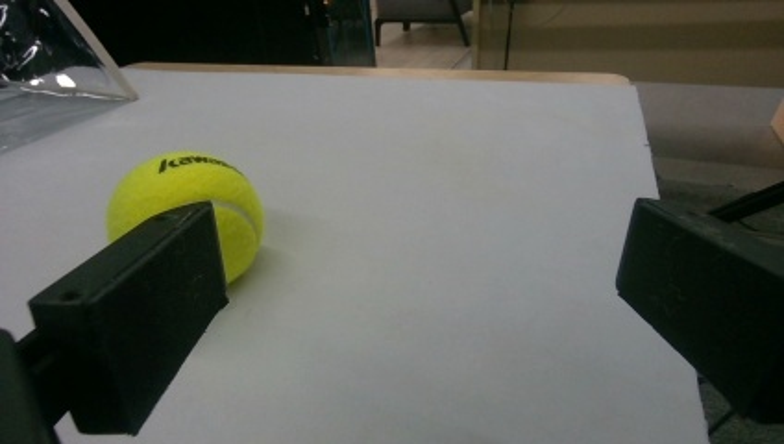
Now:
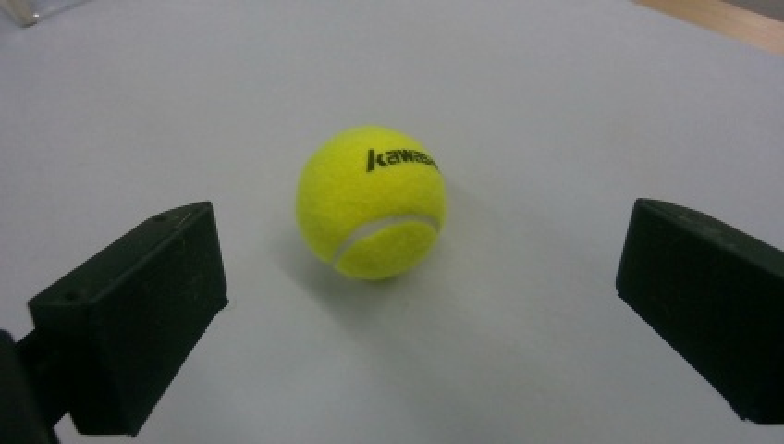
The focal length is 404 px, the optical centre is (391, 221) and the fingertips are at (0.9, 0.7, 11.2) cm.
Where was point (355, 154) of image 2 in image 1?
[149, 165]
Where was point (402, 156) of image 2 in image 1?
[195, 159]
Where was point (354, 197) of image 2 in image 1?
[148, 193]
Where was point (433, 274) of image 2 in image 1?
[275, 281]
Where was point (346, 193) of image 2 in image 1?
[141, 193]
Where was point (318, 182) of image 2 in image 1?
[117, 196]
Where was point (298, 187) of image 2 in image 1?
[104, 214]
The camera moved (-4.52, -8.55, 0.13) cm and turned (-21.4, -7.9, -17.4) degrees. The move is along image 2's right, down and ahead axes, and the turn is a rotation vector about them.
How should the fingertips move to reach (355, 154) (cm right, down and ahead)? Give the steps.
In image 1: (149, 165)
Lens distortion: small
Corrected for the turn = (149, 165) rotated by (21.4, 7.9, 17.4) degrees = (240, -66)
Disparity in y = -66 - 154 = -220 px
Pixels from centre = -66 - 221 = -287 px
Depth = (focal length × move down - pixels from centre × move ahead) / disparity = (404 × (-8.55) - (-287) × 0.13) / (-220) = (-3454.2 - (-37.31)) / (-220) = -3416.89 / (-220) = 15.5 cm
Right of the camera = (x - centre x) × depth / focal length = (355 - 391) × 15.5 / 404 = -1.4 cm
Down from the camera = (y - centre y) × depth / focal length = (154 - 221) × 15.5 / 404 = -2.6 cm
Offset = (right, down, depth) - fingertips = (-1.4, -2.6, 15.5) - (0.9, 0.7, 11.2) = (-2.3, -3.3, 4.3) cm
Between the fingers? no
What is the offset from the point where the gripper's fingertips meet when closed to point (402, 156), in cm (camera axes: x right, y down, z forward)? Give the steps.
In image 1: (195, 159)
Lens distortion: small
Corrected for the turn = (195, 159) rotated by (21.4, 7.9, 17.4) degrees = (288, -60)
Disparity in y = -60 - 156 = -216 px
Pixels from centre = -60 - 221 = -281 px
Depth = (focal length × move down - pixels from centre × move ahead) / disparity = (404 × (-8.55) - (-281) × 0.13) / (-216) = (-3454.2 - (-36.53)) / (-216) = -3417.67 / (-216) = 15.8 cm
Right of the camera = (x - centre x) × depth / focal length = (402 - 391) × 15.8 / 404 = 0.4 cm
Down from the camera = (y - centre y) × depth / focal length = (156 - 221) × 15.8 / 404 = -2.5 cm
Offset = (right, down, depth) - fingertips = (0.4, -2.5, 15.8) - (0.9, 0.7, 11.2) = (-0.5, -3.2, 4.6) cm
Between the fingers? no
